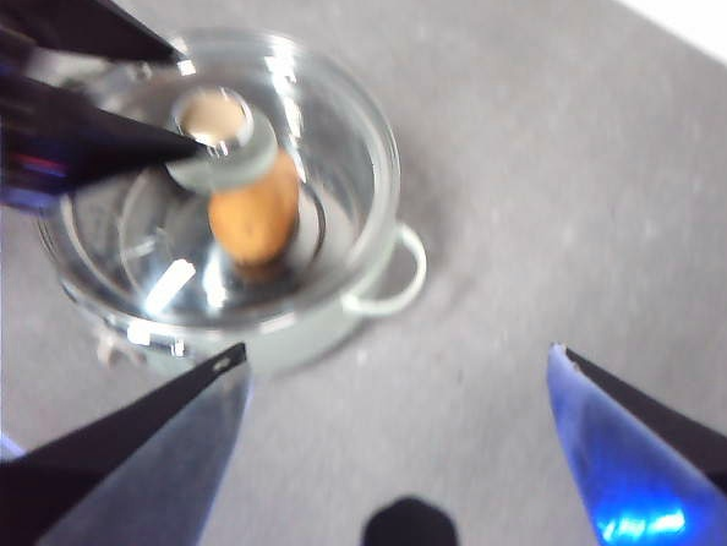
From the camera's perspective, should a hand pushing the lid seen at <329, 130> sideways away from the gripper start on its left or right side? right
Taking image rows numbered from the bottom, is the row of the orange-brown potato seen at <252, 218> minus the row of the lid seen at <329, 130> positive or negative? negative
